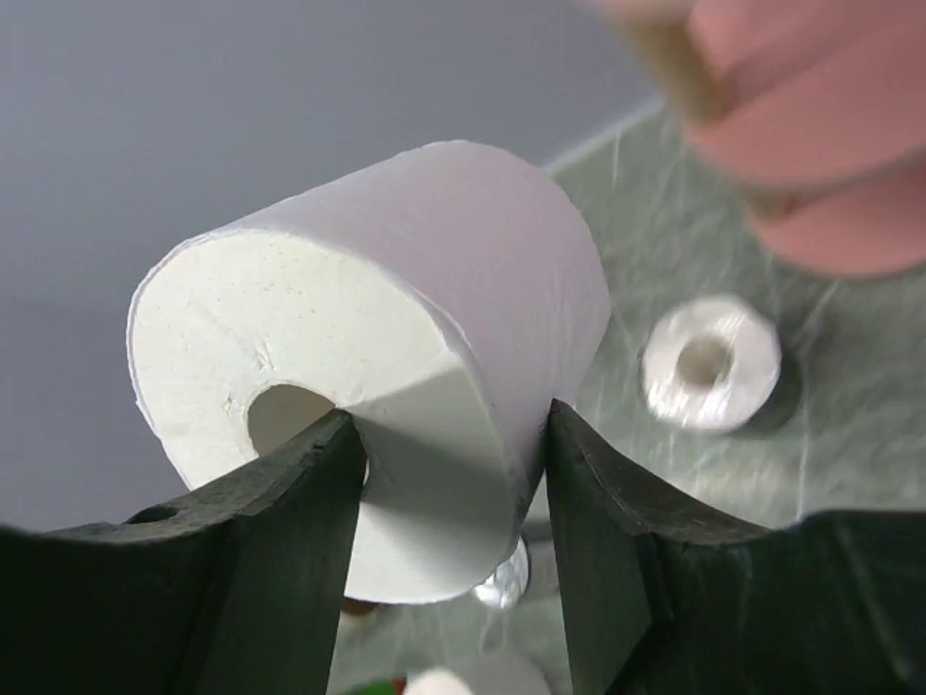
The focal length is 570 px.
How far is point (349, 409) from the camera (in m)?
0.12
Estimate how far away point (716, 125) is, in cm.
34.3
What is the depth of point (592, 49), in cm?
51.9
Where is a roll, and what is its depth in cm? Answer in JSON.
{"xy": [420, 290], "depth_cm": 10.8}
